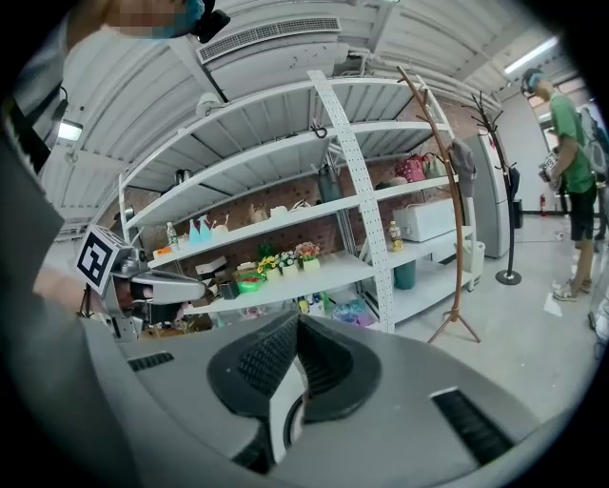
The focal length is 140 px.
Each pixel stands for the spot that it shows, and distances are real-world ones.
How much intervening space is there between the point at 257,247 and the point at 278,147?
0.978m

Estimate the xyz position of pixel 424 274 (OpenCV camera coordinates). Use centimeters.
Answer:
(120.8, 29.8, 114.6)

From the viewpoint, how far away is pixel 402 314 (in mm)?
834

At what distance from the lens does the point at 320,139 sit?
27.24 inches

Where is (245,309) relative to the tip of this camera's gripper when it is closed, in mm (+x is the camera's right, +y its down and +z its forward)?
(-571, 614, 1231)

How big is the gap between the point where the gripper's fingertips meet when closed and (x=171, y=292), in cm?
17.8

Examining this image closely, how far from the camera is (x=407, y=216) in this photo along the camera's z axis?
2.969 feet

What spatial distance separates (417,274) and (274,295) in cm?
135.6

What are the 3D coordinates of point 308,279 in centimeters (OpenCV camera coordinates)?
(4.4, 23.2, 90.8)

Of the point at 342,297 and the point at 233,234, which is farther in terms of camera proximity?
the point at 342,297

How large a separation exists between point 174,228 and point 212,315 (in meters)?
1.122

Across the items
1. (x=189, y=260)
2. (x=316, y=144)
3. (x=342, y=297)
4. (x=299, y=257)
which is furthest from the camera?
(x=189, y=260)

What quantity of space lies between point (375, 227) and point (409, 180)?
1.716 ft

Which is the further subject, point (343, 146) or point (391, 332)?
point (391, 332)

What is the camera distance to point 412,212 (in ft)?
2.758

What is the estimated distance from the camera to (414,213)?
825 mm

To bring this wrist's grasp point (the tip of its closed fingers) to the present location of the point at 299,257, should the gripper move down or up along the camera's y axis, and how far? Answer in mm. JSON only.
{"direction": "down", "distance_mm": 63}

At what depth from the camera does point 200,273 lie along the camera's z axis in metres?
1.168

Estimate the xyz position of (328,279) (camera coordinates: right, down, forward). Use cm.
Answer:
(15.7, 21.1, 82.0)

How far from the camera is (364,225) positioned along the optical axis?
0.750 m

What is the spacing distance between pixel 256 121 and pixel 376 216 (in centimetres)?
112.3

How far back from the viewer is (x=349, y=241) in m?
1.324

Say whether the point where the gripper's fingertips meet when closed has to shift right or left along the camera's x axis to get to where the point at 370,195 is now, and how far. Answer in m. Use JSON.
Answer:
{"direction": "right", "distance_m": 0.386}

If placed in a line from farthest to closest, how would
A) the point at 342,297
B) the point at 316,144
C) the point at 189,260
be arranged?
the point at 189,260
the point at 342,297
the point at 316,144

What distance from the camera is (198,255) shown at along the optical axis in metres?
1.433

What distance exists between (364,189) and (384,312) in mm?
777

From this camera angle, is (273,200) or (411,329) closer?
(411,329)
